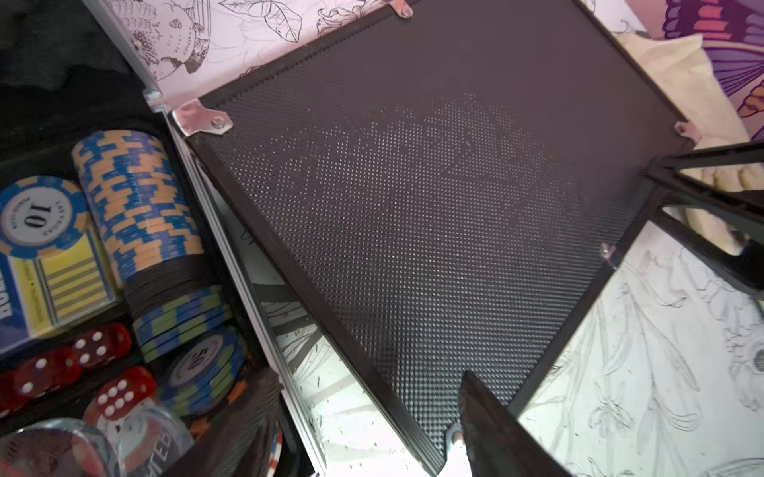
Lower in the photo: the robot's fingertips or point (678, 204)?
The robot's fingertips
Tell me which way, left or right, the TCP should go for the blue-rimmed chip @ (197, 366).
Left
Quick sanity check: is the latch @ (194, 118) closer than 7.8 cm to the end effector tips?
Nope
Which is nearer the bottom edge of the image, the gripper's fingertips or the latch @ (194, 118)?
The gripper's fingertips
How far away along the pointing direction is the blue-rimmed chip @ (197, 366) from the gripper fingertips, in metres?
0.022 m
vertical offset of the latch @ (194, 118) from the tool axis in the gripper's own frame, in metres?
Up 0.077 m
